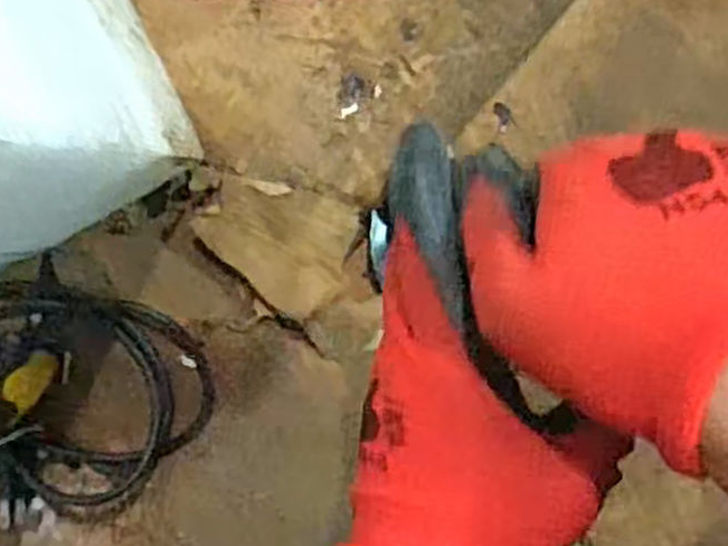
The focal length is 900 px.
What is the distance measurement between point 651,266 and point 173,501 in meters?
0.37

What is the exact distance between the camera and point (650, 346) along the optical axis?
9.44 inches

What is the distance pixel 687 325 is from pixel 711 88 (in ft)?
1.14

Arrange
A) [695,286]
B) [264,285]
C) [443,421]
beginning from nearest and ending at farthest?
[695,286] → [443,421] → [264,285]

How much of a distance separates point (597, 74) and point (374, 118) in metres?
0.14

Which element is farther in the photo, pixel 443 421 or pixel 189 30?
pixel 189 30

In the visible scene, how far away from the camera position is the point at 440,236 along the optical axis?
293mm

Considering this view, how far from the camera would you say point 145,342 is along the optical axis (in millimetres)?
534

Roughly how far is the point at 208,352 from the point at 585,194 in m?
0.32

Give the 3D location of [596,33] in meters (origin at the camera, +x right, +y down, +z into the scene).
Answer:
(0.137, -0.140, 0.528)

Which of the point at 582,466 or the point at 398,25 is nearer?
the point at 582,466

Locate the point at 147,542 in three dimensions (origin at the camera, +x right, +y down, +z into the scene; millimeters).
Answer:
(-130, 162, 535)

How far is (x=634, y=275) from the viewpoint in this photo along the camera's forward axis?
245 mm

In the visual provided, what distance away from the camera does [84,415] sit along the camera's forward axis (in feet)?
1.77

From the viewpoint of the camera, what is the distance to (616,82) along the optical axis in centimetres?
53.5

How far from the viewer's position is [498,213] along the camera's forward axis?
28.2 cm

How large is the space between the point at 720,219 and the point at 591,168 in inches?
1.60

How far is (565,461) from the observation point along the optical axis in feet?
0.97

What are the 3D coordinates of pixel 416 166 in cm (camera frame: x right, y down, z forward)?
(1.8, -3.5, 30.1)

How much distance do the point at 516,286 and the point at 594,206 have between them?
33mm

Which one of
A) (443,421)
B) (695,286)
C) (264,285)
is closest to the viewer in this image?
(695,286)

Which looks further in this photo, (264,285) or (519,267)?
(264,285)

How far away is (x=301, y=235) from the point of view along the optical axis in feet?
1.70
